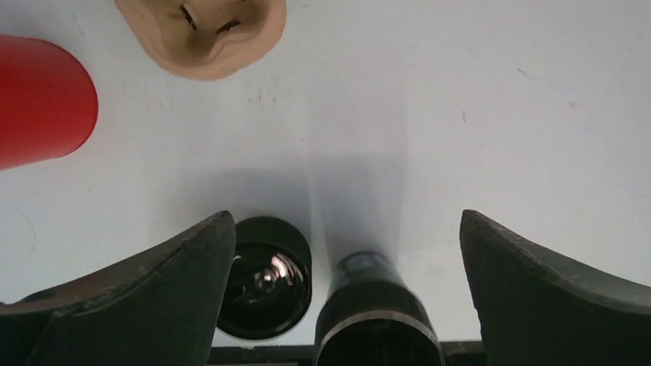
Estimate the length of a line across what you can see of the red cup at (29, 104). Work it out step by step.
Real size ≈ 10.0 cm
Opposite edges: (29, 38), (29, 163)
Size in the image = 163 - 38 = 125 px
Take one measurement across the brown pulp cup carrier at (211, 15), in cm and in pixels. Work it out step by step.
Real size ≈ 11.0 cm
Opposite edges: (123, 15), (285, 15)
Size in the image = 285 - 123 = 162 px
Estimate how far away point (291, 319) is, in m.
0.332
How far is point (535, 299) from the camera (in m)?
0.087
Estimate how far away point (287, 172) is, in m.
0.376
